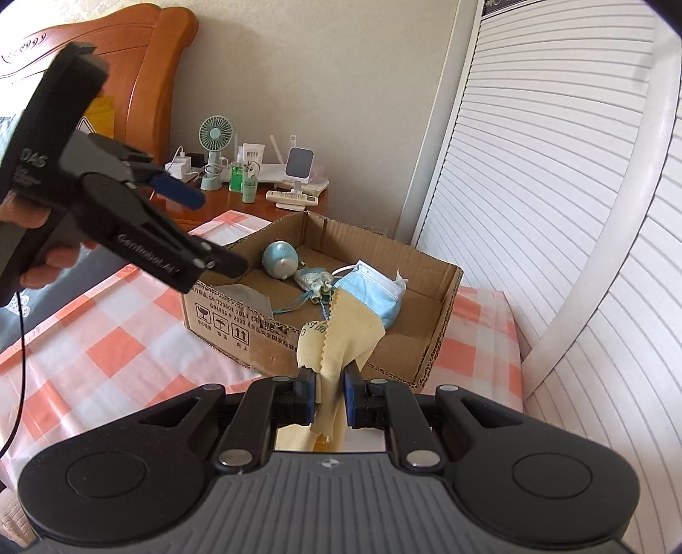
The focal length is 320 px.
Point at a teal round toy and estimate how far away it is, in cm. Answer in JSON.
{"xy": [280, 258], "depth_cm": 39.1}
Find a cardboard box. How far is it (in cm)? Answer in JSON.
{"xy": [264, 343], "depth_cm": 27.6}
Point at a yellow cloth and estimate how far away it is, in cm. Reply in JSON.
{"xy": [351, 333], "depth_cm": 13.7}
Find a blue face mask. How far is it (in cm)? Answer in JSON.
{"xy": [382, 295], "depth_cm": 35.6}
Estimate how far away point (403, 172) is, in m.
1.003
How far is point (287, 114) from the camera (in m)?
0.897
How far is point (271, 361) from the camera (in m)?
0.285
